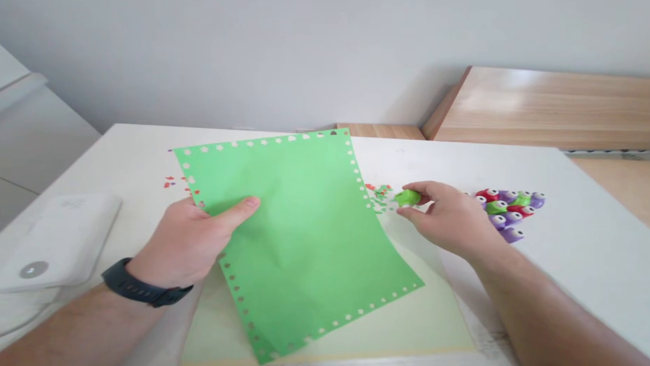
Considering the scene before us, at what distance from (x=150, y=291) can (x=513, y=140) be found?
4.405ft

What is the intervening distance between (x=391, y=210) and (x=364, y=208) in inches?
2.74

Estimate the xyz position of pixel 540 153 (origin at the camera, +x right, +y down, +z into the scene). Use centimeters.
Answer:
(48.5, -8.6, 49.0)

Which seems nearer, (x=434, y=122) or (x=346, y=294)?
(x=346, y=294)

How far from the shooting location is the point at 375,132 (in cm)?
100.4

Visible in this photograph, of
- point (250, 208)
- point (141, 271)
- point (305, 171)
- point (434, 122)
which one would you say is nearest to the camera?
point (141, 271)

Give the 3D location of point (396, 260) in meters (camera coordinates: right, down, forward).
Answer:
(0.097, 0.137, 0.279)

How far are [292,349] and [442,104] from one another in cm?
109.0

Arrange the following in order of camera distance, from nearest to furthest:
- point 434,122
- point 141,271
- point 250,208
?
point 141,271 → point 250,208 → point 434,122

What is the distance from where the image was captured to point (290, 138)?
10.78 inches

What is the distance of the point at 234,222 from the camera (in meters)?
0.212

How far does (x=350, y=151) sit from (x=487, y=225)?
19.8 centimetres

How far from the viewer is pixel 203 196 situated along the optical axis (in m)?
0.220

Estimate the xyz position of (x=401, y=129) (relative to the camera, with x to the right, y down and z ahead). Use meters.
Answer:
(0.360, -0.331, 1.060)

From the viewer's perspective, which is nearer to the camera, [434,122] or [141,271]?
[141,271]

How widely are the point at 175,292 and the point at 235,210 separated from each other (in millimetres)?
105

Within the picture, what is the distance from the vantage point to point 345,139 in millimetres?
301

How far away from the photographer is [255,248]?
244 mm

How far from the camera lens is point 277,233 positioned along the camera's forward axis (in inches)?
10.03

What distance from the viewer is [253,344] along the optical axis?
0.644ft

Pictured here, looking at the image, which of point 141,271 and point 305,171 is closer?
point 141,271

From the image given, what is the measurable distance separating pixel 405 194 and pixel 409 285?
0.518ft

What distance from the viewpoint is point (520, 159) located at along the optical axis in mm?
483
